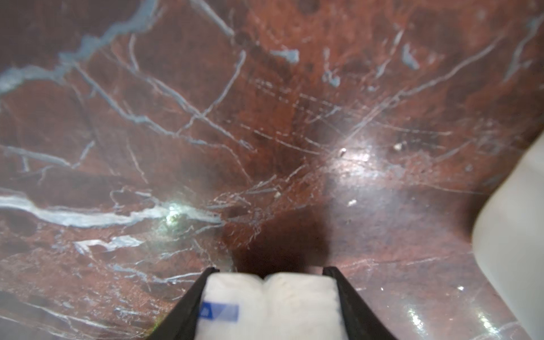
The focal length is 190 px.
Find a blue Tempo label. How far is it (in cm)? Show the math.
Location: (223, 312)
Opposite edges: (200, 309), (238, 313)
Apparent size = sqrt((238 - 200)**2 + (313 - 309)**2) = 38 px
True size ~ 1.4 cm
Depth = focal length * true size / apparent size = 190 * 1.4 / 38 = 7.0 cm
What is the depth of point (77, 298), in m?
0.127
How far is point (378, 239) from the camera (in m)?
0.089
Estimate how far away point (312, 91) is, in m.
0.056
